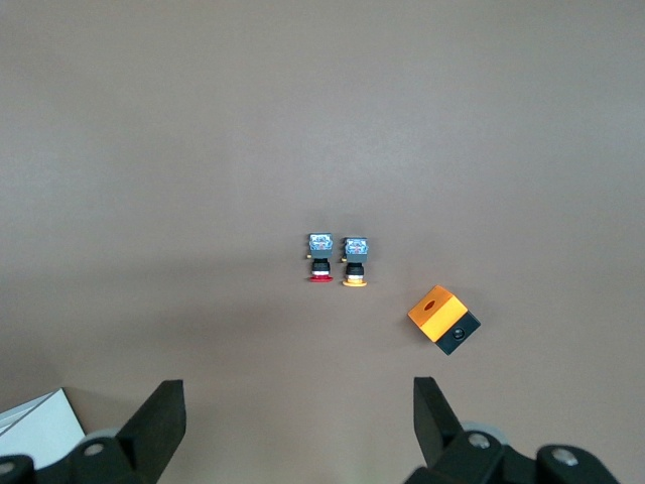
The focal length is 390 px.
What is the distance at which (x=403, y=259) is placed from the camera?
64.8cm

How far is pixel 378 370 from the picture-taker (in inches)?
26.33

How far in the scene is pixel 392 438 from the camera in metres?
0.686

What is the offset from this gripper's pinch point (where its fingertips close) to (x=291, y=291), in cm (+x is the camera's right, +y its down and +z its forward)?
(-4.4, 2.0, 48.0)

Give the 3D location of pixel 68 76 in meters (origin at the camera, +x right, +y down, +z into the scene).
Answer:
(-0.388, -0.253, 0.584)

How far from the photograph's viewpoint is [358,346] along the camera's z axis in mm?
662

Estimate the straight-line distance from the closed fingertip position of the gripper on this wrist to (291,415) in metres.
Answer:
0.561

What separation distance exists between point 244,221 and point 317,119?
0.652ft

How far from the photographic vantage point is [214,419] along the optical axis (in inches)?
26.08

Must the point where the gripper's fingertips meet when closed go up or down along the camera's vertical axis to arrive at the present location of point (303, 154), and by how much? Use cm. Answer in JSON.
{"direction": "up", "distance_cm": 20.0}

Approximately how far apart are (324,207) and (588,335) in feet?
1.701

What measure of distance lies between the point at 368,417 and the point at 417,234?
33.1 cm

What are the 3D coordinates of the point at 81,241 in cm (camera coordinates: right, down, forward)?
(-38.7, -0.3, 61.4)

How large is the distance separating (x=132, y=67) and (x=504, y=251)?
66.2 centimetres

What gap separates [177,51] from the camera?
0.588 m

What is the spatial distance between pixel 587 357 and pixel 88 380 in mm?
860

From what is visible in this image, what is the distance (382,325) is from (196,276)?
0.319 meters

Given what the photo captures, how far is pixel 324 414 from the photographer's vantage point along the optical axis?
67.3 cm

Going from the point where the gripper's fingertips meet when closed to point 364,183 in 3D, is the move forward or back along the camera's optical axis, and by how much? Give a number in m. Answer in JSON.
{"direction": "forward", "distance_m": 0.465}

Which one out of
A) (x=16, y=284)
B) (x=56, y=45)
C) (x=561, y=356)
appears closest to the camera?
(x=56, y=45)

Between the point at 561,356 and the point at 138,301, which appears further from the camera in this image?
the point at 561,356

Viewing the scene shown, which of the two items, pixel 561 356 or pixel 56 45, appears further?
pixel 561 356

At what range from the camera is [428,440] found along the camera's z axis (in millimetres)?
132

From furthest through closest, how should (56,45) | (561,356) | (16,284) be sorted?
(561,356) > (16,284) > (56,45)

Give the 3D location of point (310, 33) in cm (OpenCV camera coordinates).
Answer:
(-2.1, -32.2, 59.5)

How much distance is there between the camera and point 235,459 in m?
0.674

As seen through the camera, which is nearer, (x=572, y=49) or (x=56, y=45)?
(x=56, y=45)
